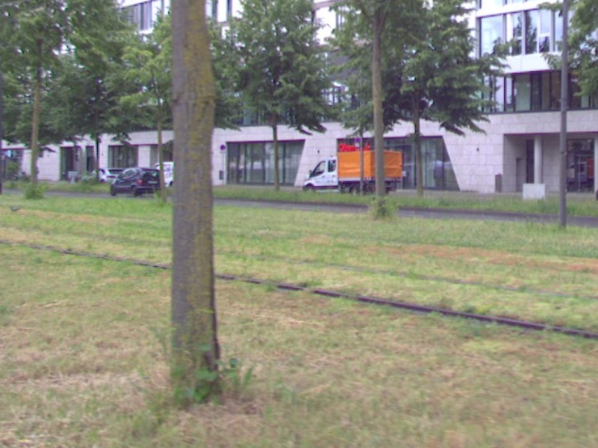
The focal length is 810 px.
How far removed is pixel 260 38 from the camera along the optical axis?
129 ft

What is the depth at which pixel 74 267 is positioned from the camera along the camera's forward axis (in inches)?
450

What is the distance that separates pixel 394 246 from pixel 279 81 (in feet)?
86.9

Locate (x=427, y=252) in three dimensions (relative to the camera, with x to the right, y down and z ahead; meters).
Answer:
(1.95, 0.43, 12.13)

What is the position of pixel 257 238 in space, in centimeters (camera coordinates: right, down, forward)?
(-65, 22, 1431)

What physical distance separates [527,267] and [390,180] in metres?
31.0

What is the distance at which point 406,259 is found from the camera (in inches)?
433

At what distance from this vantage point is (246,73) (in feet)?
133

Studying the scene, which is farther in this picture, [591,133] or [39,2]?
[591,133]

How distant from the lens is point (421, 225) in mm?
16736

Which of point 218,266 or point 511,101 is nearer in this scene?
point 218,266

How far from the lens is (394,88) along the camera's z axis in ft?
112

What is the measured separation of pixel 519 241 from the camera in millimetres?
13505

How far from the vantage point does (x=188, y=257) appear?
469 inches

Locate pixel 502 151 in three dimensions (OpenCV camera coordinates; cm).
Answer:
(1204, -411, 4670)

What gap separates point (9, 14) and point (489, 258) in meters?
26.9

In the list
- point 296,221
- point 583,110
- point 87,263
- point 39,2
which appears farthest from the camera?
point 583,110

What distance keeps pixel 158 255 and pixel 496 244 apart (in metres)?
5.23

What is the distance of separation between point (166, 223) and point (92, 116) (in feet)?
141

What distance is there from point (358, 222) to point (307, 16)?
77.1 ft

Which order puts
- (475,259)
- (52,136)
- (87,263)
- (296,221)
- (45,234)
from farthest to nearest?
(52,136) → (296,221) → (45,234) → (87,263) → (475,259)

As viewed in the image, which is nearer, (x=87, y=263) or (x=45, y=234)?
(x=87, y=263)

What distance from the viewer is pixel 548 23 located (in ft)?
135
